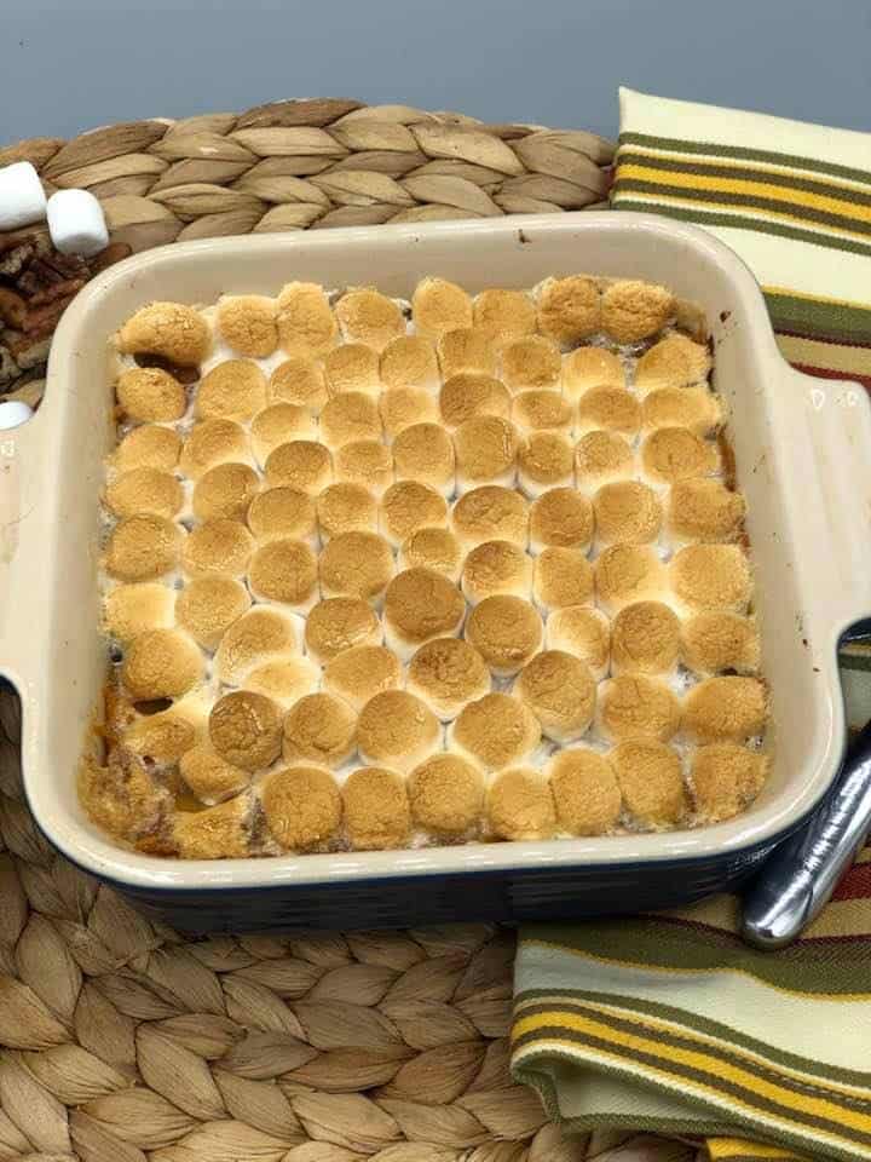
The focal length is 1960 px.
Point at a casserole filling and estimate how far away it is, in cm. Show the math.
Position in the image: (424, 575)
Endpoints: (104, 594), (748, 551)
Size in the image = sqrt((748 - 104)^2 + (594 - 551)^2) = 645 px
Physical size: about 19.5 cm
Depth = focal length * physical size / size in the image = 1960 * 19.5 / 645 = 59.3 cm
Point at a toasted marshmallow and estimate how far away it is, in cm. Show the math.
Position in the image: (420, 610)
Endpoints: (388, 648), (446, 579)
Size in the image = sqrt((446 - 388)^2 + (648 - 579)^2) = 90 px
Physical size: about 2.7 cm
Depth = focal length * physical size / size in the image = 1960 * 2.7 / 90 = 58.8 cm
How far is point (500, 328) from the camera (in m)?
0.64
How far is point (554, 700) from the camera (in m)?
0.56
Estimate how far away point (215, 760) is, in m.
0.56
